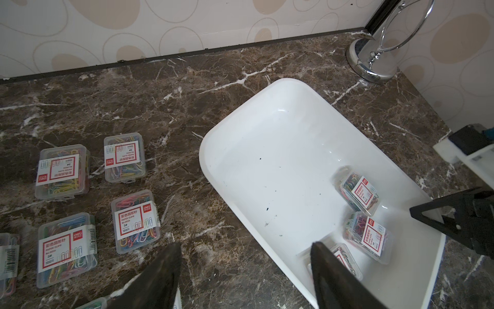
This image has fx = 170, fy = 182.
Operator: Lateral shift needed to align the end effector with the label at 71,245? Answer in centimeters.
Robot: left 21.6 centimeters
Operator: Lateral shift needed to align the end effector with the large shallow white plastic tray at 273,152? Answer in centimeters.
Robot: right 5.5 centimeters
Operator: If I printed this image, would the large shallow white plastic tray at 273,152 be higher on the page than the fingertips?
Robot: yes
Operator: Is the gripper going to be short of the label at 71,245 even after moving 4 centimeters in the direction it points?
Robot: yes
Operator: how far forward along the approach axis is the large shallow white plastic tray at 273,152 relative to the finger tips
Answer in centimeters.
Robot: about 23.9 centimeters
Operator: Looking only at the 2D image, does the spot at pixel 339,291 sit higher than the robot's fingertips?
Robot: no
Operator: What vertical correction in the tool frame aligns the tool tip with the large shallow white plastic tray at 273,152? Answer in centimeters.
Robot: down 6.2 centimeters
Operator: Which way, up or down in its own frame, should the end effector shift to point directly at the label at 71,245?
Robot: down
